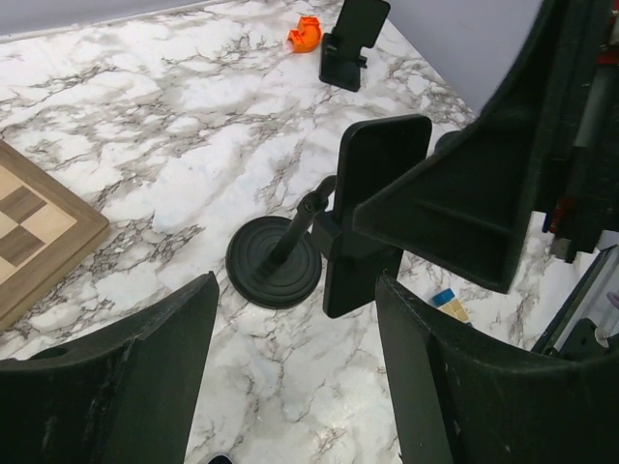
the depth move for the black round disc to reach the black phone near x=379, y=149, relative to the camera, is closer
the on-screen vertical direction for getting the black round disc to the black phone is up
To place the black round disc at the black phone, the robot would have to move it horizontally to the right in the image.
